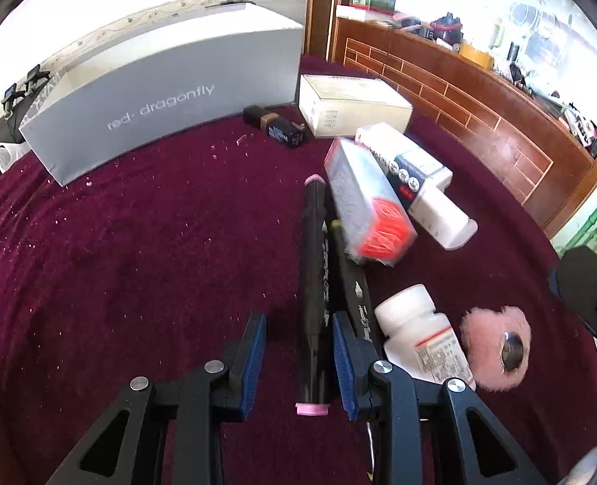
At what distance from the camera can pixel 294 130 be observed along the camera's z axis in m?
0.201

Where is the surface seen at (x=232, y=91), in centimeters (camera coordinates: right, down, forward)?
(-6.4, -14.9, 21.0)

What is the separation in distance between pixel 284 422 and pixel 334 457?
0.031 meters

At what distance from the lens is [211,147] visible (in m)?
0.208

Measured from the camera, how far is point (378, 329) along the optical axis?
0.357ft

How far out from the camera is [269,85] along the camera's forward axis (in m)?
0.222

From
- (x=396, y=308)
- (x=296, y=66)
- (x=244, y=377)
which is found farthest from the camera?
(x=296, y=66)

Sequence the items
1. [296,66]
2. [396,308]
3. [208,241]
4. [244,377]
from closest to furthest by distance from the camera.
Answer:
[244,377] → [396,308] → [208,241] → [296,66]

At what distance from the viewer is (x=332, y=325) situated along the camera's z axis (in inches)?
4.24

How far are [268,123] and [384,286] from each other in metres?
0.169

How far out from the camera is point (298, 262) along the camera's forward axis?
0.482 ft

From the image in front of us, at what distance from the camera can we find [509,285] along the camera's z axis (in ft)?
0.471

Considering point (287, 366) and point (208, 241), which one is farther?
point (208, 241)

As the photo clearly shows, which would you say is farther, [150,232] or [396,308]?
[150,232]

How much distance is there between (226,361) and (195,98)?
22.7 cm

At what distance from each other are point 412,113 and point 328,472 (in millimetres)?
365

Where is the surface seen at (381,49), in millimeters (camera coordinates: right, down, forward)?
(315, -738, 709)

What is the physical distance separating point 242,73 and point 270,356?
23.5 cm

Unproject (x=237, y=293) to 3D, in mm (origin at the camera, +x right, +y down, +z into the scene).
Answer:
(-34, 28, 133)

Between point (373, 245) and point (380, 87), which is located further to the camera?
point (380, 87)

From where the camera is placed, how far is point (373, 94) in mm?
210

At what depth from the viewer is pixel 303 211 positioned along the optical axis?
0.503 feet

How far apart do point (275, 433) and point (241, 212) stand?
0.441ft
